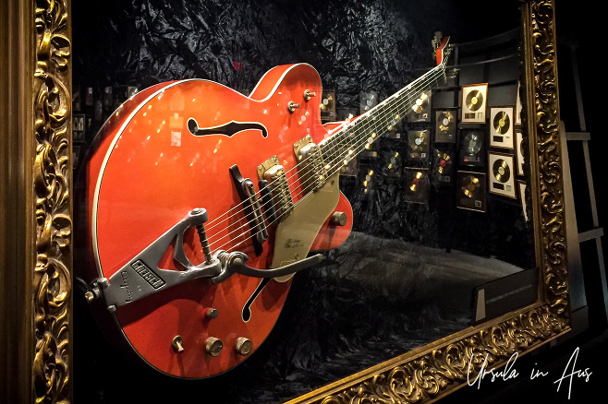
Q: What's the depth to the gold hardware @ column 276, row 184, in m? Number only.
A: 1.303
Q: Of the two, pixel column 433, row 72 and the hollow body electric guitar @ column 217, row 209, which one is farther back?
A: pixel column 433, row 72
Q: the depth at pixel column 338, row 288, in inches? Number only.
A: 57.0
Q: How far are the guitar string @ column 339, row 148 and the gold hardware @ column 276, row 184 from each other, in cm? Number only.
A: 15.5
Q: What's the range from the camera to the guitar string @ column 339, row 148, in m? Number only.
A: 1.403
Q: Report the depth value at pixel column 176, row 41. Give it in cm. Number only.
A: 120.9
